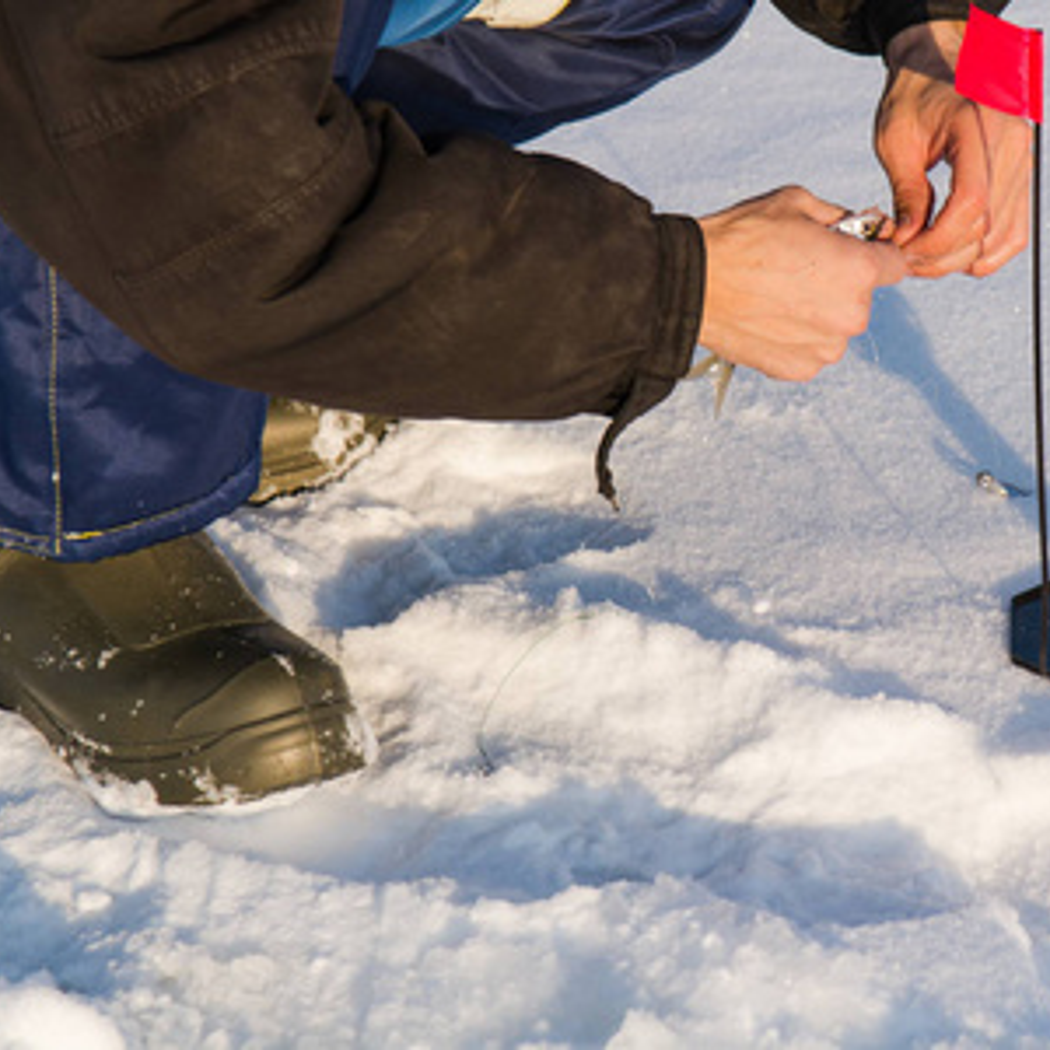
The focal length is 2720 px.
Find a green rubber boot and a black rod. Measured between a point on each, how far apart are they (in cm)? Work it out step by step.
Green rubber boot: pixel (313, 446), depth ≈ 173.8 cm
Black rod: pixel (1041, 390), depth ≈ 159.3 cm
Difference in the image plane ≈ 45.2 cm
Depth difference = 173.8 − 159.3 = 14.5 cm
Straight-line distance = √(difference in the image plane² + depth difference²) = √(45.2² + 14.5²) = 47.5 cm
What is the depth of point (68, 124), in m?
1.217
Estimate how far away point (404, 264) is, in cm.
126.5
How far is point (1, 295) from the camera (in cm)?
143.6
